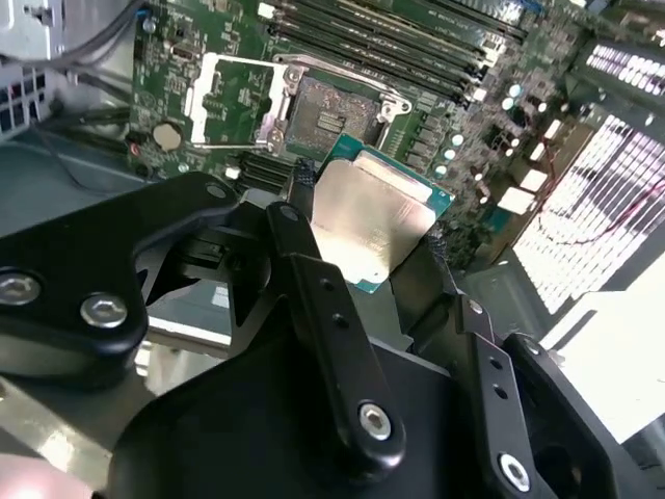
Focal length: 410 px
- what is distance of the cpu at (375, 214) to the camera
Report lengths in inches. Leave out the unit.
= 5.6
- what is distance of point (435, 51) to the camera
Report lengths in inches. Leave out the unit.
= 10.8
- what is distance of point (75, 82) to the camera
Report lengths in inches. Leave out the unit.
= 11.9
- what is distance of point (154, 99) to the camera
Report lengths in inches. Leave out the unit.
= 11.7
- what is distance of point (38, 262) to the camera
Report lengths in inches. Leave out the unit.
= 2.5
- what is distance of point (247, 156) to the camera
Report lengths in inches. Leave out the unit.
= 12.6
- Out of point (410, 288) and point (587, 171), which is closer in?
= point (410, 288)
